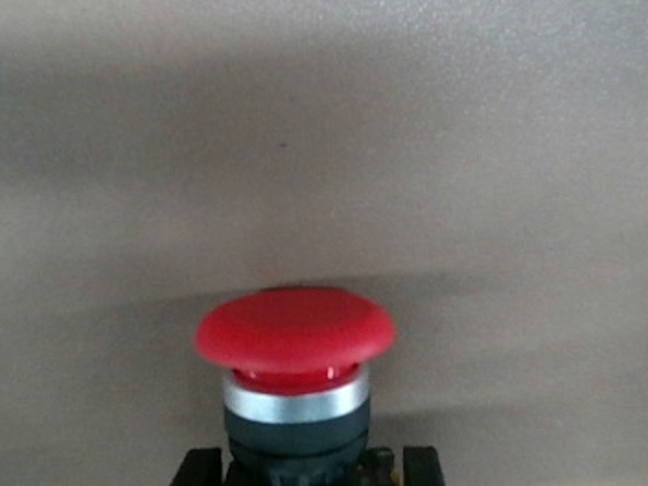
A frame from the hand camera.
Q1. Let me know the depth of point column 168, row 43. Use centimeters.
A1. Roughly 13.7 centimeters from the viewpoint.

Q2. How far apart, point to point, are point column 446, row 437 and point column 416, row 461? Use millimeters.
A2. I get 14 millimeters.

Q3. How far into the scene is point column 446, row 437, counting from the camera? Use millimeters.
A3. Point column 446, row 437 sits about 161 millimeters away.

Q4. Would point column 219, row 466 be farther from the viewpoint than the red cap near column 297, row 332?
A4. Yes.

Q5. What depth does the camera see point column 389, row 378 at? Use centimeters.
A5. Depth: 15.7 centimeters.

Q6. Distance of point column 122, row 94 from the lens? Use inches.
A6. Depth: 5.5 inches.

